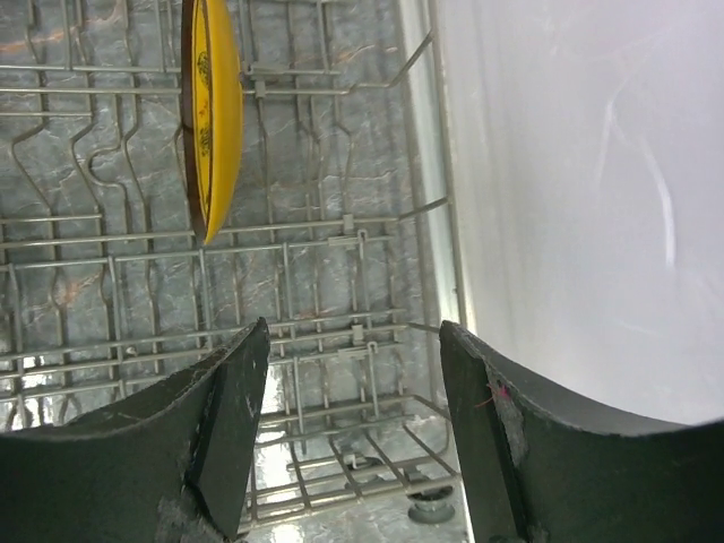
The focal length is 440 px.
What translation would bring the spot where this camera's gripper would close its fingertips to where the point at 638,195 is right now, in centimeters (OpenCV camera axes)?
(15.2, -6.3, 8.8)

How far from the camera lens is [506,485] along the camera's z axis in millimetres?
85

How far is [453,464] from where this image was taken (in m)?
0.363

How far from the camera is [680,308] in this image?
222 millimetres

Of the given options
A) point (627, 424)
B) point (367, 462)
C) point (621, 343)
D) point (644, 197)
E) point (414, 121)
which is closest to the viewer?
point (627, 424)

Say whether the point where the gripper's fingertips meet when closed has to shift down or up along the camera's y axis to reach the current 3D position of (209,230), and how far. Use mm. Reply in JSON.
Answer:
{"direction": "up", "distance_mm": 43}

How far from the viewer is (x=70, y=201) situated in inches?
11.70

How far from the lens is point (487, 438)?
0.097 m

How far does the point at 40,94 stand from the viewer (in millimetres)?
293

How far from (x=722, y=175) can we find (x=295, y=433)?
297 mm

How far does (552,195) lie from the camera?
11.78 inches

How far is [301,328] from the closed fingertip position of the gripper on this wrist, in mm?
188

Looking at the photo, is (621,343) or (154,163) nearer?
(621,343)

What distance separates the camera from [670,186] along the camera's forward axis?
0.721 ft

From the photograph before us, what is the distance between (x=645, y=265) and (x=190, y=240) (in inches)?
11.29

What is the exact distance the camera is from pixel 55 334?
291mm

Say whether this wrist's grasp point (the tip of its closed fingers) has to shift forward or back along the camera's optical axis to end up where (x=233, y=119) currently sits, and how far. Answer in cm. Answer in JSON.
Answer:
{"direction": "forward", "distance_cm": 5.0}

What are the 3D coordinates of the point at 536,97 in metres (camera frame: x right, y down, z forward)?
(0.122, -0.120, 0.302)

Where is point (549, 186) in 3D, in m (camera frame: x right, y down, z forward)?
(0.130, -0.059, 0.302)

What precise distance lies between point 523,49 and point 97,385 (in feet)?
1.228

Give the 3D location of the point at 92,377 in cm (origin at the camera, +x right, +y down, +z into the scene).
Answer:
(-18.1, 7.1, 29.6)

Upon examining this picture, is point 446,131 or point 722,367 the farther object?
point 446,131

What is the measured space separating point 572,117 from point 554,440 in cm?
26.4

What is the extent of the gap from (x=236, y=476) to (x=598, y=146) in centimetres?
25.9

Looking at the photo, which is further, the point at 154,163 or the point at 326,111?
the point at 326,111

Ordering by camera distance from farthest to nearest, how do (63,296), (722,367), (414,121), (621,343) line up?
(414,121)
(63,296)
(621,343)
(722,367)

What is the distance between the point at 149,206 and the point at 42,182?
0.225ft
